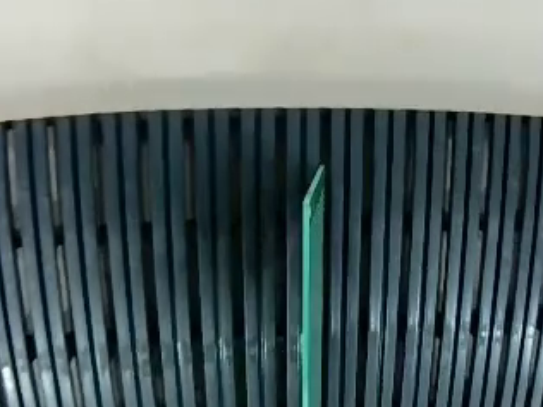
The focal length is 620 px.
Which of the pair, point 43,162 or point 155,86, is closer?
point 43,162

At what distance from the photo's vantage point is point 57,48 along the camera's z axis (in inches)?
8.68

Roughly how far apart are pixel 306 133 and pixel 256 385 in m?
0.097

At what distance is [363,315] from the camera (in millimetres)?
232

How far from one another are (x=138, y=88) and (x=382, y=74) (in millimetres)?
94

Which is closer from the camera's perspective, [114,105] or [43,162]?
[43,162]

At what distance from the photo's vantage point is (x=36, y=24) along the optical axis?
21.8 cm

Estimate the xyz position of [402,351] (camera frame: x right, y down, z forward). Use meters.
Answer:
(0.052, 0.058, 0.234)

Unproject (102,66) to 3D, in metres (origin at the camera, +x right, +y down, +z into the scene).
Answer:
(-0.064, -0.053, 0.224)

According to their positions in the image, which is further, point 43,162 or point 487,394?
point 487,394

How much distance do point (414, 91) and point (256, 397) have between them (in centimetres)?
13.6

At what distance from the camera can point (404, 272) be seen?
0.758ft

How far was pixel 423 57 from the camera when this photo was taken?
0.237 metres

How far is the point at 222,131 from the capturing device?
0.692ft

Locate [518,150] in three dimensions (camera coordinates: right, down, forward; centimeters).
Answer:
(9.4, -2.2, 22.4)

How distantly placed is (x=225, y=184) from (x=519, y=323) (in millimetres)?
132

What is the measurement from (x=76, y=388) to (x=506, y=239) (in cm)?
17.8

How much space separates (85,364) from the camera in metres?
0.218

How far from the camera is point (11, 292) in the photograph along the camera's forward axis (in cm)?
21.0

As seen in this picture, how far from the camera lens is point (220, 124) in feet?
0.691

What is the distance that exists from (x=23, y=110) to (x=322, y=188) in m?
0.117
